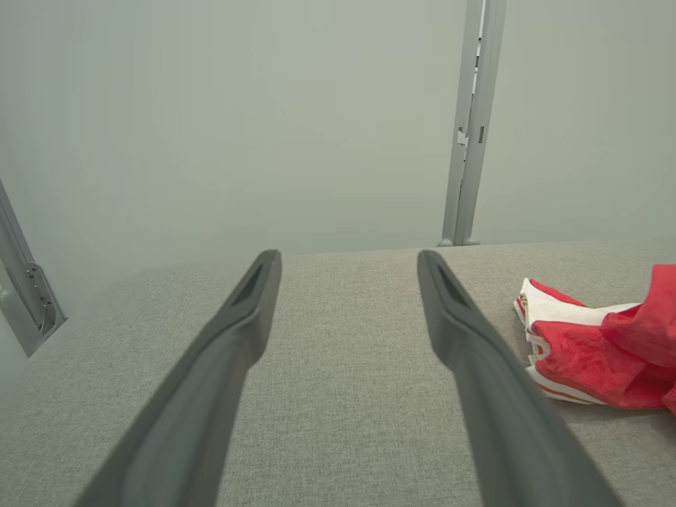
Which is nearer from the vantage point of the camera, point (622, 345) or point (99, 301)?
point (622, 345)

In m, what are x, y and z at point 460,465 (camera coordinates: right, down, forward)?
(0.080, 0.140, 0.228)

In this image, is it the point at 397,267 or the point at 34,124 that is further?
the point at 34,124

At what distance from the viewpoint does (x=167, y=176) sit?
71.5 centimetres

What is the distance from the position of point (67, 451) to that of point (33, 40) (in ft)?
2.393

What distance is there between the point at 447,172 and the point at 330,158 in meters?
0.261

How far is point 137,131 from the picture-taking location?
0.670 meters

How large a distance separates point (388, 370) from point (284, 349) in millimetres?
97

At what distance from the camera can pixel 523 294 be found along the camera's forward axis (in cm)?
32.5

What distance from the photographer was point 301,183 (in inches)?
29.29

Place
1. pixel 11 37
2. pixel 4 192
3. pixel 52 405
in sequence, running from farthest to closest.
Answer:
pixel 4 192
pixel 11 37
pixel 52 405

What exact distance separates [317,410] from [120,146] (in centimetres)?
68.8

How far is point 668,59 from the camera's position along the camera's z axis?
669 millimetres

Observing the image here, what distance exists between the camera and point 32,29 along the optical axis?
0.572 meters

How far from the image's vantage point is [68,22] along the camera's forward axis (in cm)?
57.2

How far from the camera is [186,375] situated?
0.066 m

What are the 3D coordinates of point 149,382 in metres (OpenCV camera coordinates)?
(-0.165, 0.113, 0.298)

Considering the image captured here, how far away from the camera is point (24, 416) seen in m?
0.274

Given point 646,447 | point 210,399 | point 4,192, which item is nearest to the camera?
point 210,399

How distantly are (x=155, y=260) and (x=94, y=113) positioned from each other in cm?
33.4

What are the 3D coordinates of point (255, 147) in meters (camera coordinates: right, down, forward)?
(-0.172, -0.221, 0.703)

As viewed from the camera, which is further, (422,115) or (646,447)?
(422,115)

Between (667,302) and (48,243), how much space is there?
104.0cm
